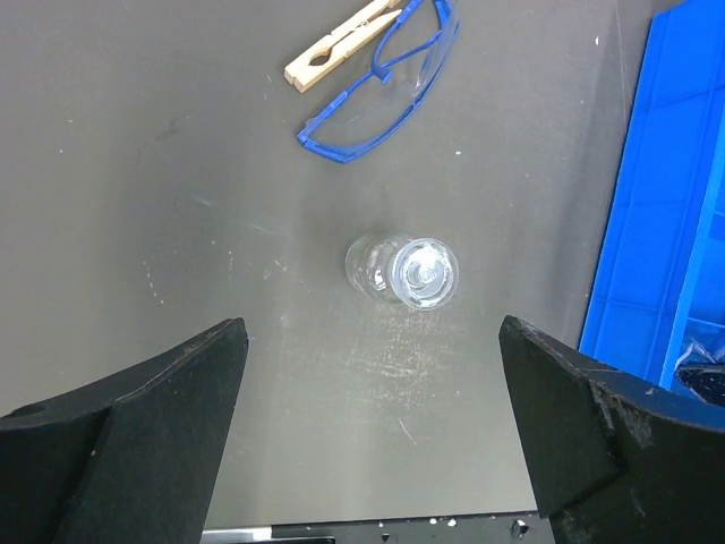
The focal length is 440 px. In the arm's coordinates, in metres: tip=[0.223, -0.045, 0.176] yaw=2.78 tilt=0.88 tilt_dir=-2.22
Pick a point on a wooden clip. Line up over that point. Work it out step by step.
Wooden clip: pixel (341, 44)
Spot straight below the gripper: (298, 293)
Offset right in the image ≈ 0.026 m
Offset up in the image ≈ 0.162 m
Image right, in the arm's axes = (cos(yaw), sin(yaw)) = (cos(2.78), sin(2.78)) = (-0.935, 0.354)
Image up, in the arm's axes = (-sin(yaw), cos(yaw)) = (-0.354, -0.935)
Move = offset right × image right + offset up × image up = 0.026 × (-0.935, 0.354) + 0.162 × (-0.354, -0.935) = (-0.082, -0.142) m
Target = tip + move = (0.223, -0.045) + (-0.082, -0.142) = (0.141, -0.187) m
Distance to move = √((-0.082)² + (-0.142)²) = 0.164 m
Lined up before the move (within 0.02 m)? 0.164 ≥ 0.02, so no
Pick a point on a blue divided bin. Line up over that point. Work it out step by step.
Blue divided bin: pixel (658, 294)
Spot straight below the gripper: (298, 293)
Offset right in the image ≈ 0.252 m
Offset up in the image ≈ -0.004 m
Image right, in the arm's axes = (cos(yaw), sin(yaw)) = (cos(2.78), sin(2.78)) = (-0.935, 0.354)
Image up, in the arm's axes = (-sin(yaw), cos(yaw)) = (-0.354, -0.935)
Move = offset right × image right + offset up × image up = 0.252 × (-0.935, 0.354) + (-0.004) × (-0.354, -0.935) = (-0.234, 0.093) m
Target = tip + move = (0.223, -0.045) + (-0.234, 0.093) = (-0.011, 0.048) m
Distance to move = √((-0.234)² + 0.093²) = 0.252 m
Lined up before the move (within 0.02 m)? 0.252 ≥ 0.02, so no
